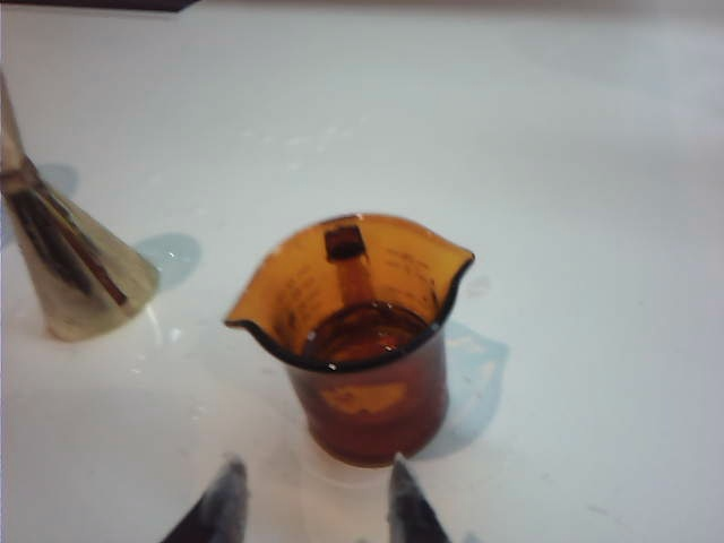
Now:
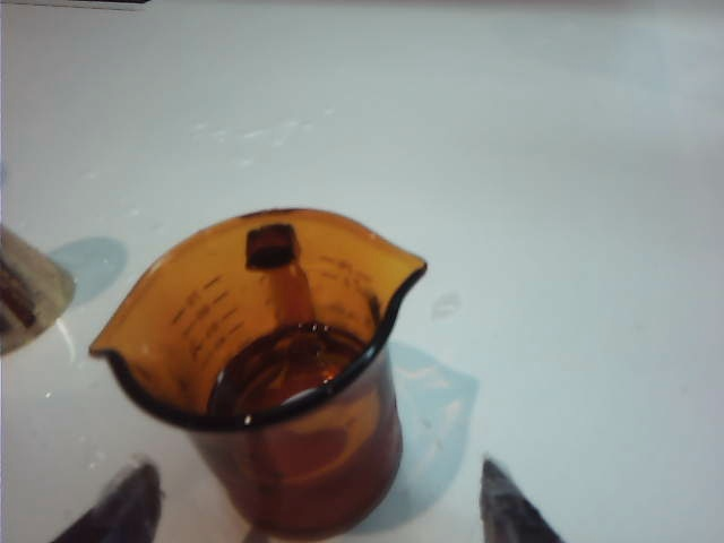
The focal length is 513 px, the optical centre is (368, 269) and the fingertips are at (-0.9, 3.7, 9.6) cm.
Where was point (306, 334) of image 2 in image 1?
[370, 310]
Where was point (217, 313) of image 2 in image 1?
[306, 294]
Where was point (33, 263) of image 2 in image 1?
[127, 256]
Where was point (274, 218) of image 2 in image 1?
[346, 222]
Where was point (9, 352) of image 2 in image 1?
[108, 331]
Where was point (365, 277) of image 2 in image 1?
[424, 265]
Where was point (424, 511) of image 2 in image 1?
[469, 444]
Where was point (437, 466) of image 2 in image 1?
[477, 411]
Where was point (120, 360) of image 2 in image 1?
[254, 325]
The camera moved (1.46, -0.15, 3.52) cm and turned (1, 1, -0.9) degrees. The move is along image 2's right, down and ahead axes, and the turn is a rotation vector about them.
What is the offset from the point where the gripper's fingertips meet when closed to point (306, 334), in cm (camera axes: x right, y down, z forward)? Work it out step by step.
Match in image 1: (370, 310)
Lens distortion: small
With the camera's turn undone = (370, 310) rotated by (-1, -1, 0.9) degrees = (360, 319)
Disparity in x = 360 − 306 = 54 px
Pixels from centre = 360 − 368 = -8 px
Depth = (focal length × move right − pixels from centre × move ahead) / disparity = (513 × 1.46 − (-8) × 3.52) / 54 = (748.98 − (-28.16)) / 54 = 777.14 / 54 = 14.4 cm
Right of the camera = (x − centre x) × depth / focal length = (306 − 368) × 14.4 / 513 = -1.7 cm
Down from the camera = (y − centre y) × depth / focal length = (334 − 269) × 14.4 / 513 = 1.8 cm
From the fingertips = (right, down, depth) − fingertips = (-1.7, 1.8, 14.4) − (-0.9, 3.7, 9.6) = (-0.8, -1.9, 4.8) cm
Would the fingertips close on that exact spot? no
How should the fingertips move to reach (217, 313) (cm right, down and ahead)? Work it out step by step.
Match in image 1: (306, 294)
Lens distortion: small
With the camera's turn undone = (306, 294) rotated by (-1, -1, 0.9) degrees = (296, 302)
Disparity in x = 296 − 217 = 79 px
Pixels from centre = 296 − 368 = -72 px
Depth = (focal length × move right − pixels from centre × move ahead) / disparity = (513 × 1.46 − (-72) × 3.52) / 79 = (748.98 − (-253.44)) / 79 = 1002.42 / 79 = 12.7 cm
Right of the camera = (x − centre x) × depth / focal length = (217 − 368) × 12.7 / 513 = -3.7 cm
Down from the camera = (y − centre y) × depth / focal length = (313 − 269) × 12.7 / 513 = 1.1 cm
From the fingertips = (right, down, depth) − fingertips = (-3.7, 1.1, 12.7) − (-0.9, 3.7, 9.6) = (-2.8, -2.6, 3.1) cm
Would the fingertips close on that exact spot? no
